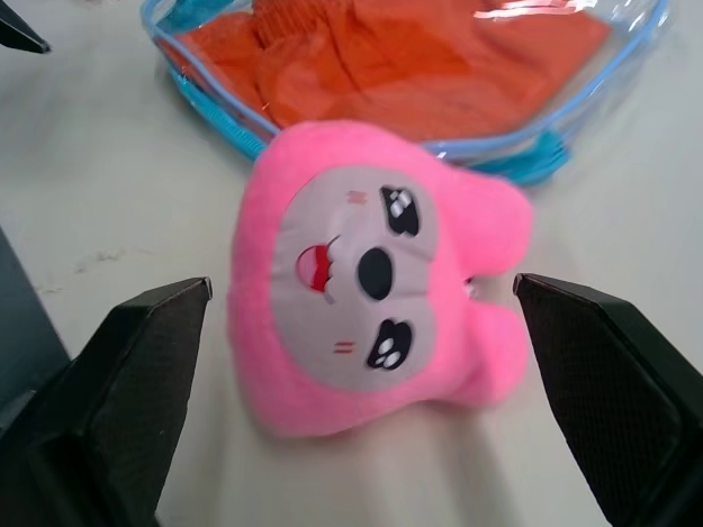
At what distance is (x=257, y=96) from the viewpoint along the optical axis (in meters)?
0.241

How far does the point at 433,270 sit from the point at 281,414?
2.32 inches

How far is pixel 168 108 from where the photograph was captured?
271 mm

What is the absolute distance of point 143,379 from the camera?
0.222 feet

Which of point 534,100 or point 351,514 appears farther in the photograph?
point 534,100

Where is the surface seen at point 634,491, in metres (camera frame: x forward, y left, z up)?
(0.064, -0.041, -0.033)

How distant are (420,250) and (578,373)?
0.058 meters

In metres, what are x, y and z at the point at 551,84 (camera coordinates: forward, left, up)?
(0.229, -0.103, 0.092)

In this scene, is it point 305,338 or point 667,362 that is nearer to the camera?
point 667,362

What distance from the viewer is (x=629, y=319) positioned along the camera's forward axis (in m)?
0.072

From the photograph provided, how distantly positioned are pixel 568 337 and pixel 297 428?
78mm

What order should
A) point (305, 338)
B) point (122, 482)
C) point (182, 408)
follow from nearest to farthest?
point (122, 482) < point (182, 408) < point (305, 338)

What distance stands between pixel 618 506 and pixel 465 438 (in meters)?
0.087

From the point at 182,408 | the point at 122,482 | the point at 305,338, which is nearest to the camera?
the point at 122,482

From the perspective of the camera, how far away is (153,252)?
204 millimetres

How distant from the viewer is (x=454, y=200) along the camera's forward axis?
5.74 inches

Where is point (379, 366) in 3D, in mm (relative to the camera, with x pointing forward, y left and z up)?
(119, -7, -28)

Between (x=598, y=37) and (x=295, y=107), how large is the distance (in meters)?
0.174

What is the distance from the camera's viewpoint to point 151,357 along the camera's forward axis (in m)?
0.071

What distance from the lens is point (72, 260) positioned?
0.210 metres

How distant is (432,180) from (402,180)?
0.55 inches

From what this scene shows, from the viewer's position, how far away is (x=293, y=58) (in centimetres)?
24.7
